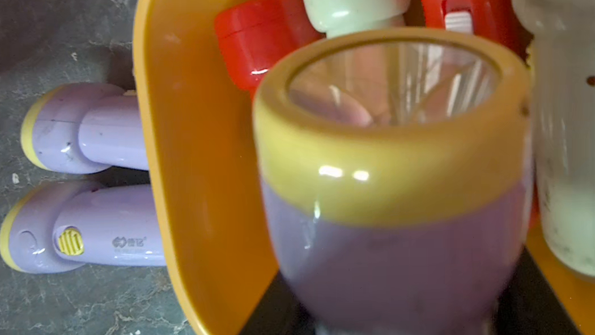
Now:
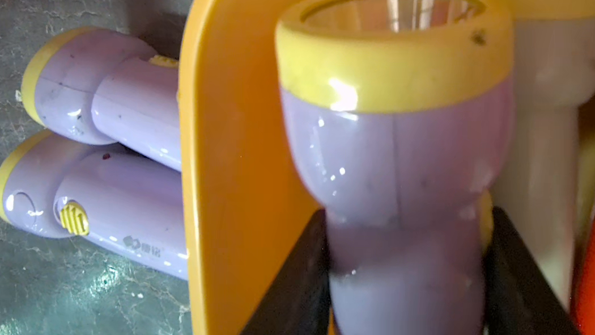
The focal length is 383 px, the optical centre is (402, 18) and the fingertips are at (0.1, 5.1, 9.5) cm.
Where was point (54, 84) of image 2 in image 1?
[47, 122]
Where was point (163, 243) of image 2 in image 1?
[145, 232]
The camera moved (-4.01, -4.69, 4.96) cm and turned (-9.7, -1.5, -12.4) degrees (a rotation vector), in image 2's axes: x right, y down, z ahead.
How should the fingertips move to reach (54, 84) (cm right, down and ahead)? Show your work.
In image 1: (47, 122)
Lens distortion: small
With the camera's turn undone = (47, 122) rotated by (9.7, 1.5, 12.4) degrees = (63, -20)
Shift in y = -20 - 84 = -104 px
Pixels from centre = -20 - 18 = -38 px
Depth = (focal length · move down - pixels from centre · move ahead) / shift = (383 · (-4.69) - (-38) · 4.96) / (-104) = (-1796.27 - (-188.48)) / (-104) = -1607.79 / (-104) = 15.5 cm
Right of the camera ≈ -14.2 cm
Down from the camera ≈ 2.5 cm
From the fingertips = (right, down, depth) - fingertips = (-14.2, 2.5, 15.5) - (0.1, 5.1, 9.5) = (-14.3, -2.6, 6.0) cm
Between the fingers? no
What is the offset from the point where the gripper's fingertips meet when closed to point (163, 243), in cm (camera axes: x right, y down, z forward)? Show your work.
In image 1: (145, 232)
Lens distortion: small
With the camera's turn undone = (145, 232) rotated by (9.7, 1.5, 12.4) degrees = (145, 99)
Shift in y = 99 - 243 = -144 px
Pixels from centre = 99 - 18 = 81 px
Depth = (focal length · move down - pixels from centre · move ahead) / shift = (383 · (-4.69) - 81 · 4.96) / (-144) = (-1796.27 - 401.76) / (-144) = -2198.03 / (-144) = 15.3 cm
Right of the camera ≈ -9.6 cm
Down from the camera ≈ 8.4 cm
From the fingertips = (right, down, depth) - fingertips = (-9.6, 8.4, 15.3) - (0.1, 5.1, 9.5) = (-9.7, 3.3, 5.8) cm
Between the fingers? no
